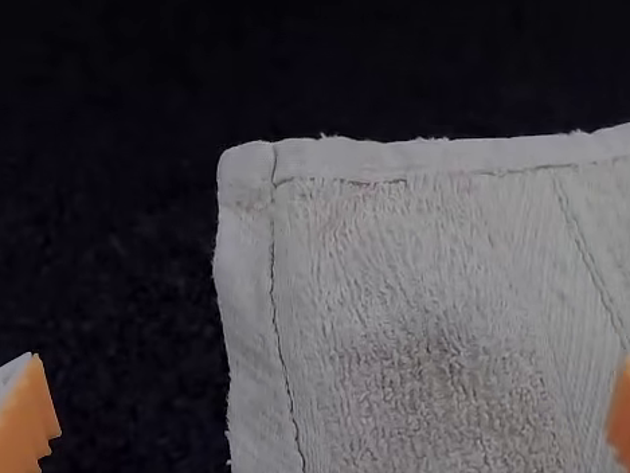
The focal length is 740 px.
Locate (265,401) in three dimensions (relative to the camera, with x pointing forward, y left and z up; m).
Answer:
(0.139, 0.010, -0.031)

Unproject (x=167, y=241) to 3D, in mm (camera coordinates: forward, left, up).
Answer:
(154, 31, -1)

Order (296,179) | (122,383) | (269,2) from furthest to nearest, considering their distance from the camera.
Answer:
(269,2) > (296,179) > (122,383)

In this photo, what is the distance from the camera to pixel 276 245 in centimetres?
15.4

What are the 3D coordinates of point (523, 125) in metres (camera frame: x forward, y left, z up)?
(0.176, -0.051, 0.028)

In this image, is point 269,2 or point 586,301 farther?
point 269,2

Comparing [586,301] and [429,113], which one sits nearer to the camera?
[586,301]

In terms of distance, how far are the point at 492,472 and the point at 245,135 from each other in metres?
0.09

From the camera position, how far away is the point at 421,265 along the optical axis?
155 mm

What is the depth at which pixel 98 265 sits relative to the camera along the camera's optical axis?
0.15 m

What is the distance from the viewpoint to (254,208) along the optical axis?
157 mm

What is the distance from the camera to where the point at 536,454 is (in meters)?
0.14

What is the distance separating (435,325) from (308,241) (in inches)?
1.25

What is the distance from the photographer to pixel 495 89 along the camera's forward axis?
0.594ft

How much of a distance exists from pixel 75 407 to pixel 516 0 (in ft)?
0.53

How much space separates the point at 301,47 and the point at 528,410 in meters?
0.10

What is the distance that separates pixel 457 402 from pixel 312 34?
3.91 inches

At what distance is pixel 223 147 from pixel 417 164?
0.04 m

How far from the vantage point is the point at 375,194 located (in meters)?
0.16

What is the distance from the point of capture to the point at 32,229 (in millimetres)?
153

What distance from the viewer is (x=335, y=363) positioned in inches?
5.64

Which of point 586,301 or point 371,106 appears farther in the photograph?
point 371,106

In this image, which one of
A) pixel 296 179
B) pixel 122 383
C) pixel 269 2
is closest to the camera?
pixel 122 383
